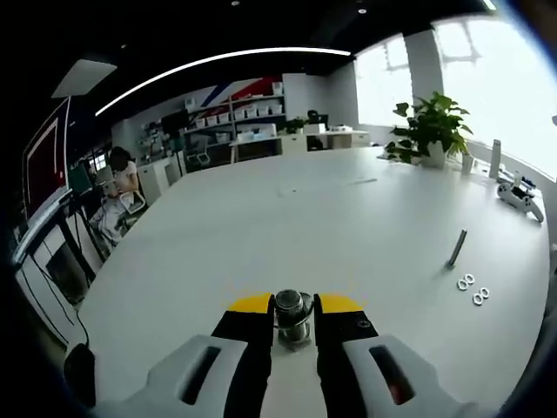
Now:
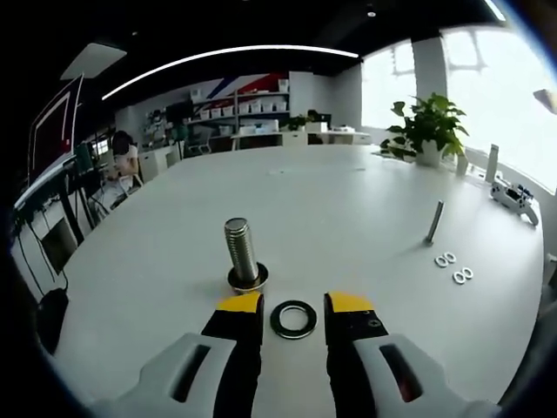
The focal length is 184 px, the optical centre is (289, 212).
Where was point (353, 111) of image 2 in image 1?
[349, 110]
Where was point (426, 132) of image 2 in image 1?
[430, 133]
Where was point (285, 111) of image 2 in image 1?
[281, 114]
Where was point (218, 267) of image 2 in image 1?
hidden
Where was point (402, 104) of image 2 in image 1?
[406, 105]
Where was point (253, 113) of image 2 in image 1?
[249, 118]
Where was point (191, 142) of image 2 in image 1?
[189, 151]
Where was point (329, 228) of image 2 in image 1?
[354, 260]
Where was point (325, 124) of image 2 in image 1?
[322, 124]
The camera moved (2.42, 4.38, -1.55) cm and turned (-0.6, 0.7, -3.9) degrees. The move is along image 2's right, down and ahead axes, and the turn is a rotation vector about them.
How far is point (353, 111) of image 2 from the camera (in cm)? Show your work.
Same point in image 1: (349, 110)
Lens distortion: too large to triangulate
Estimated depth: about 439.3 cm
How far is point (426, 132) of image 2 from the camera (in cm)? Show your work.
Same point in image 1: (430, 133)
Lens distortion: too large to triangulate
Estimated depth: about 54.2 cm
